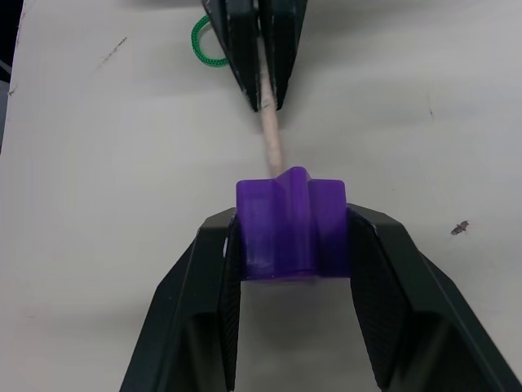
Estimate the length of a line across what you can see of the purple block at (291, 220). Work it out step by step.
Real span ≈ 2.7 cm
Endpoints: (289, 169), (295, 277)
Apparent span = sqrt((295 - 289)^2 + (277 - 169)^2) = 108 px
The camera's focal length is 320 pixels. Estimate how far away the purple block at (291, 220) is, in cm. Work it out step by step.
Depth = focal length * real span / apparent span = 320 * 2.7 / 108 = 8.0 cm
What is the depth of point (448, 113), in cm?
12.6
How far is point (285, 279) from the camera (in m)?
0.082
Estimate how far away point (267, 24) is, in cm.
10.2
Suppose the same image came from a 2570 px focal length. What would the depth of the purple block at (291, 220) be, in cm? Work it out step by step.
Depth = focal length * real span / apparent span = 2570 * 2.7 / 108 = 64.3 cm
